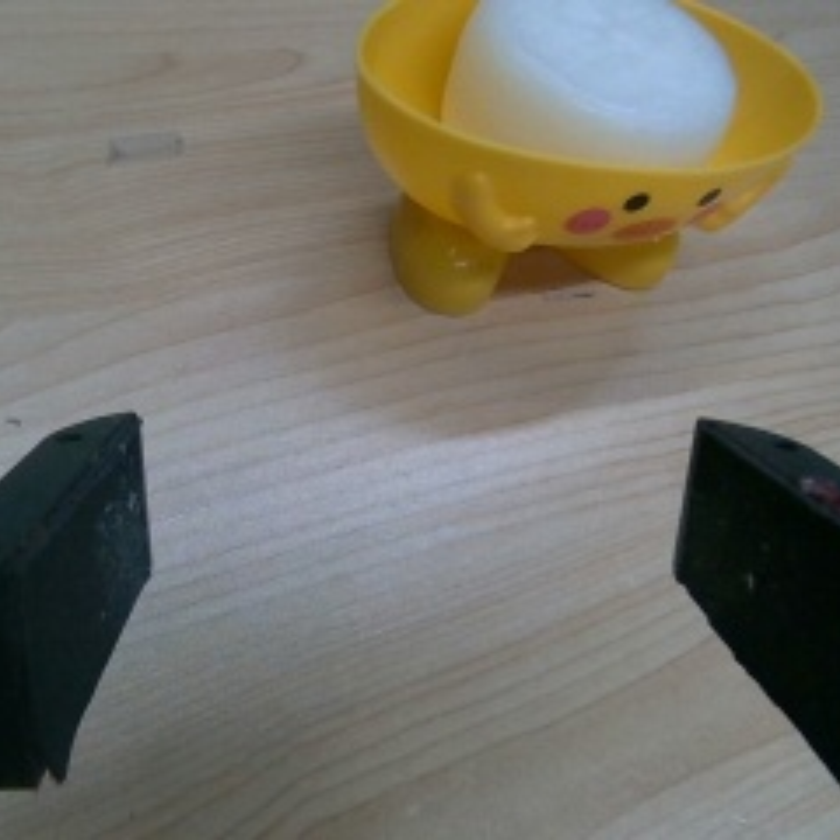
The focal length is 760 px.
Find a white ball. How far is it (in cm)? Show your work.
Position in the image: (593, 78)
Edge pixels: (451, 71), (734, 87)
Span in the image = sqrt((734 - 451)^2 + (87 - 71)^2) = 283 px
Real span: about 6.4 cm
Depth = focal length * real span / span in the image = 760 * 6.4 / 283 = 17.2 cm
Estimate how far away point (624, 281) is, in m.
0.221
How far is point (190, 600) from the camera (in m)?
0.149
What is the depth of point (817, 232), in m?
0.260
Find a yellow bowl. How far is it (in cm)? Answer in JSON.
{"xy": [495, 201], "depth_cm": 16.5}
